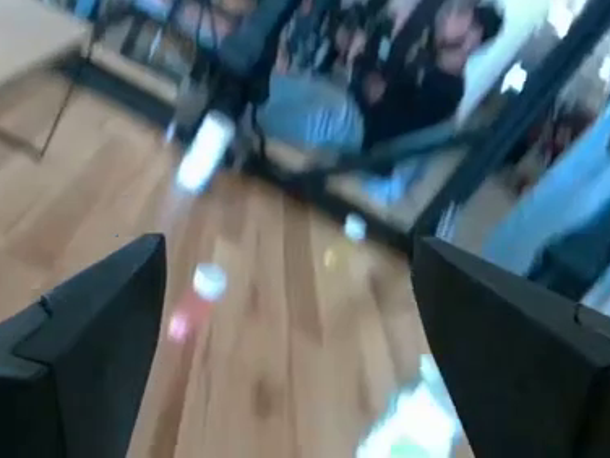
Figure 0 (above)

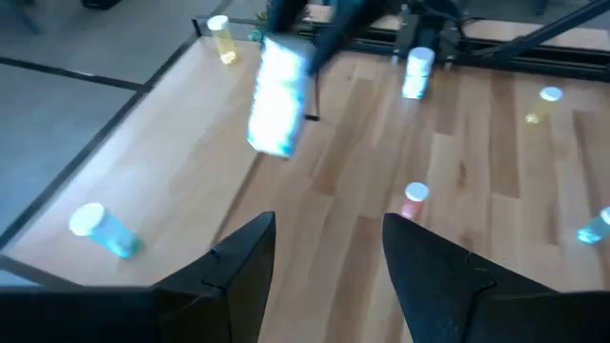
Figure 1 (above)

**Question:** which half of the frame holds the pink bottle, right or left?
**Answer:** Right

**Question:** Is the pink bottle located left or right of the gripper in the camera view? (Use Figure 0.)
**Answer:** Left

